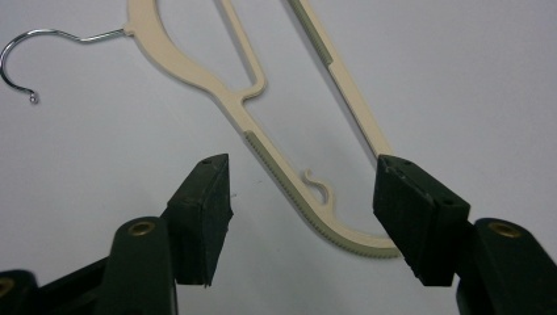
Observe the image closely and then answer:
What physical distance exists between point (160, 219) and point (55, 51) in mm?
188

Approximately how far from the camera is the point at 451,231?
2.84 inches

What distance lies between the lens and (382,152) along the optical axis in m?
0.194

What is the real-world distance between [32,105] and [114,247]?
0.171 m

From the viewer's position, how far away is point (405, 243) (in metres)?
0.084

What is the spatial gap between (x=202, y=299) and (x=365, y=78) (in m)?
0.184

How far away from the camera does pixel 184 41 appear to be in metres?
0.203

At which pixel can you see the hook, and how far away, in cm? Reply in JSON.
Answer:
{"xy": [55, 32], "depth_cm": 19.1}

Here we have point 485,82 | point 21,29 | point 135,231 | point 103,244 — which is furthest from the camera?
point 485,82

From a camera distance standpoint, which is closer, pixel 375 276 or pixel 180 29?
pixel 375 276

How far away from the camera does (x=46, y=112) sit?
175 mm

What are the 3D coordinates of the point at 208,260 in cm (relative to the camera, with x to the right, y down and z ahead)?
(-1.8, 2.7, 7.5)

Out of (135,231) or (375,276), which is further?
(375,276)

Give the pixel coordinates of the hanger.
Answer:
[296,177]

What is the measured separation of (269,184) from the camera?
0.179 meters

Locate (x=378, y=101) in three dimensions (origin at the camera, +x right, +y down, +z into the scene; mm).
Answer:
(74, -41, 209)

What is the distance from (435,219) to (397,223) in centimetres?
1.7

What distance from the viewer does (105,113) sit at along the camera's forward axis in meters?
0.179

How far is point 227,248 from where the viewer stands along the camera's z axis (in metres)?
0.164
